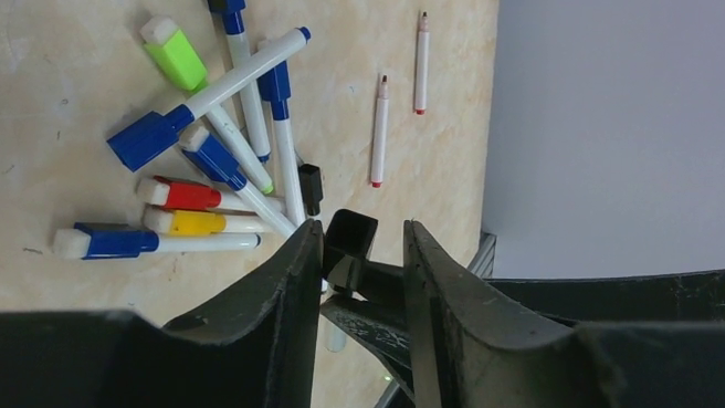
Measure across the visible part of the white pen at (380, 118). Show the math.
True size ≈ 8.7 cm
Edge pixels: (375, 187), (384, 76)
Apparent size = √((384 - 375)² + (187 - 76)²) = 111 px
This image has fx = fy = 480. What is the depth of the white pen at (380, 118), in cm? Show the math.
Distance = focal length × true size / apparent size = 480 × 8.7 / 111 = 37.6 cm
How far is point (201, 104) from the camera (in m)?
0.204
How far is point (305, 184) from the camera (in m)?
0.294
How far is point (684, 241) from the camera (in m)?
0.622
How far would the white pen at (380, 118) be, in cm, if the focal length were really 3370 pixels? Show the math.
Distance = focal length × true size / apparent size = 3370 × 8.7 / 111 = 264.1 cm
